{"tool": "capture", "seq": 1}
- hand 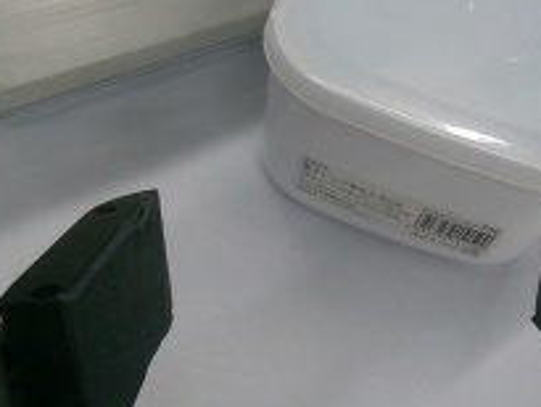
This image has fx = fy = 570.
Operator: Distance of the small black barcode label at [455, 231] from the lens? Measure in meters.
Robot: Roughly 0.180 m.
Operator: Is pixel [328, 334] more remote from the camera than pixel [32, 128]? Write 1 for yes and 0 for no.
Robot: 0
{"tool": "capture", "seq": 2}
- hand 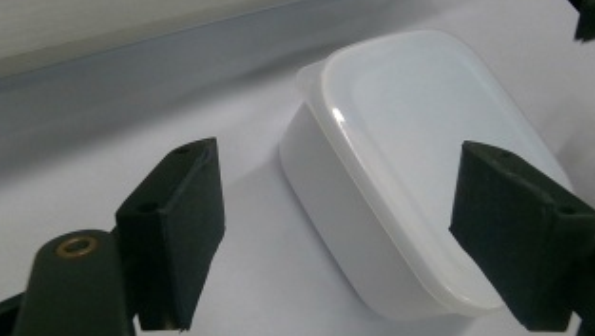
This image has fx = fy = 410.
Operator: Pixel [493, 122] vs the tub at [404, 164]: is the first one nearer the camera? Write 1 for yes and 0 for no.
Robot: 0
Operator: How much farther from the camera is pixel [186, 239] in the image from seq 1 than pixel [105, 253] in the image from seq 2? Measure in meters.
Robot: 0.128 m.
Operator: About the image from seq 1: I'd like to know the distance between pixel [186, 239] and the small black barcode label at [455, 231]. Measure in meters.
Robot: Roughly 0.090 m.
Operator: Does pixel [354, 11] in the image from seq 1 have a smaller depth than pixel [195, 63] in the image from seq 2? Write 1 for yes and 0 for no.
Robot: 1
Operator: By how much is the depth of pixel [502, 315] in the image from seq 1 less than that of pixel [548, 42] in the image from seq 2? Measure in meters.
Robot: 0.214 m.
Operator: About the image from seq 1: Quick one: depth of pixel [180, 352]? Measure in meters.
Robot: Roughly 0.174 m.
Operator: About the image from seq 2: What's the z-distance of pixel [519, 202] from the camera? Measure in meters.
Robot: Roughly 0.082 m.
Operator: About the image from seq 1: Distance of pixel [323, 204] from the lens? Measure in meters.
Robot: Roughly 0.196 m.
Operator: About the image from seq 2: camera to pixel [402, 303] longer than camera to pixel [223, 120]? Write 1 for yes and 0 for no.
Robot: 0
